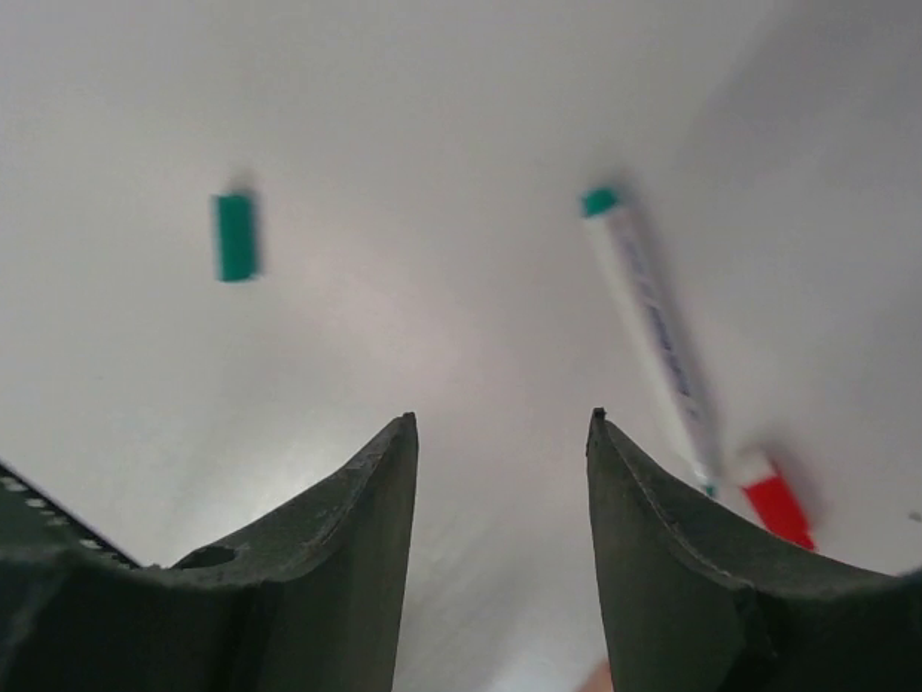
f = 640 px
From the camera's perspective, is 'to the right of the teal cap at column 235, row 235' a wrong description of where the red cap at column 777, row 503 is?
no
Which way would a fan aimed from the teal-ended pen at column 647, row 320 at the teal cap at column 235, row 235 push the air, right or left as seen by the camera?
left
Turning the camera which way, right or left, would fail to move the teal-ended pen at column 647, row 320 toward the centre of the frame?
left
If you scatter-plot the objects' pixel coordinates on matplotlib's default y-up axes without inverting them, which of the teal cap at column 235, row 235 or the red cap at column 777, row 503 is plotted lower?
the teal cap
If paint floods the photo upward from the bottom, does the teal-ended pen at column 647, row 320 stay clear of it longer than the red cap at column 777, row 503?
yes
